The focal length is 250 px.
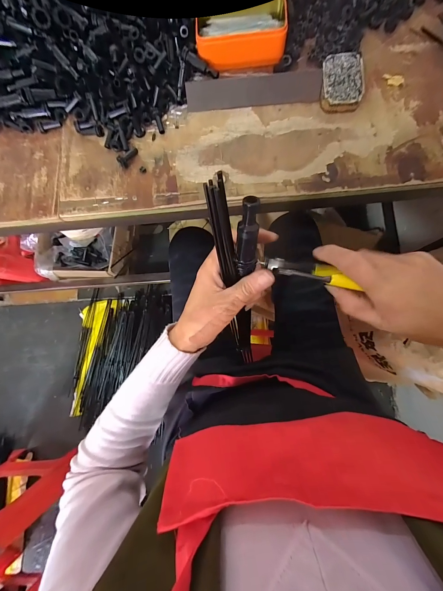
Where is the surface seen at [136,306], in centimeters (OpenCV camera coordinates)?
(-36.4, 4.7, 104.4)

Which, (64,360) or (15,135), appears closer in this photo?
(15,135)

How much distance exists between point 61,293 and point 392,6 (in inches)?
54.70

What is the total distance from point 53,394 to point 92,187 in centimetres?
105.8

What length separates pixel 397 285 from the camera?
0.205 m

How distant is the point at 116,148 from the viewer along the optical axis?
1.342 feet

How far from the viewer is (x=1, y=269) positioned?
78.0 cm

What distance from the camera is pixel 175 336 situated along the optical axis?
0.268 metres

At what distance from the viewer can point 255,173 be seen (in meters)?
0.395

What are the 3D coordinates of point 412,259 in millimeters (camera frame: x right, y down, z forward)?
(165, -31, 213)

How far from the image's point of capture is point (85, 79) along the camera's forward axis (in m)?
0.403

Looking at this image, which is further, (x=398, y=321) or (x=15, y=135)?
(x=15, y=135)

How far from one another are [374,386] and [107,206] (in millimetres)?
1117

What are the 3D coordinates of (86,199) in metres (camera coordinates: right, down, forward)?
(-0.226, -0.160, 0.410)

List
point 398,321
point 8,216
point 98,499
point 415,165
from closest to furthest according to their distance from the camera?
point 398,321, point 98,499, point 415,165, point 8,216

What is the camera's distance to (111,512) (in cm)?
24.6

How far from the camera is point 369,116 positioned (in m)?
0.387

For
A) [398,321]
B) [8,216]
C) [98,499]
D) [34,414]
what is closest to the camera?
[398,321]

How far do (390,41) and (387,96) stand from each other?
100 mm

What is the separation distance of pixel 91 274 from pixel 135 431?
814mm

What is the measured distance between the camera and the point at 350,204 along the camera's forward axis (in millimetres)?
1088

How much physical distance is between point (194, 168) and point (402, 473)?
44.5 cm

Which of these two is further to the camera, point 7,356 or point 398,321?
point 7,356
